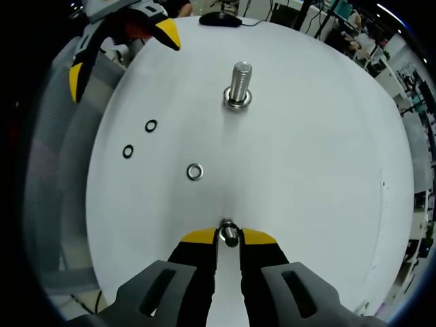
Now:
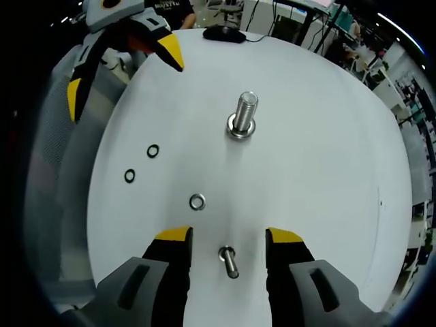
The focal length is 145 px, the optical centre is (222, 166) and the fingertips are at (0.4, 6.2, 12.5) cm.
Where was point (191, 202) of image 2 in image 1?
[189, 172]
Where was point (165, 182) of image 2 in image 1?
[163, 155]
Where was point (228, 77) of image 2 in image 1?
[224, 56]
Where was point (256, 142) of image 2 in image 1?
[253, 113]
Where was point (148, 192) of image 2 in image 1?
[145, 165]
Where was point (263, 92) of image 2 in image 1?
[259, 70]
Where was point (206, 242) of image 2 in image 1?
[204, 215]
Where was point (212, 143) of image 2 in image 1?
[208, 115]
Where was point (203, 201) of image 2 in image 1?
[201, 171]
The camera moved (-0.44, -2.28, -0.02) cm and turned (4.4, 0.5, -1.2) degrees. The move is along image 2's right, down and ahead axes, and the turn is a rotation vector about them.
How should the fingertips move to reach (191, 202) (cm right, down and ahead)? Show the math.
In image 1: (189, 172)
Lens distortion: too large to triangulate
Depth by eye ≈ 16.1 cm
Right of the camera = (x - centre x) * depth / focal length = (191 - 222) * 16.1 / 145 = -3.4 cm
Down from the camera = (y - centre y) * depth / focal length = (202 - 166) * 16.1 / 145 = 4.0 cm
From the fingertips = (right, down, depth) - fingertips = (-3.4, 4.0, 16.1) - (0.4, 6.2, 12.5) = (-3.8, -2.2, 3.6) cm
Between the fingers? no
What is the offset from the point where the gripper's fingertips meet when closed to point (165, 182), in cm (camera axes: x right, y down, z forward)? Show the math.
In image 1: (163, 155)
Lens distortion: too large to triangulate
Depth by eye ≈ 16.6 cm
Right of the camera ≈ -6.9 cm
Down from the camera ≈ 1.9 cm
From the fingertips = (right, down, depth) - fingertips = (-6.9, 1.9, 16.6) - (0.4, 6.2, 12.5) = (-7.3, -4.3, 4.1) cm
Between the fingers? no
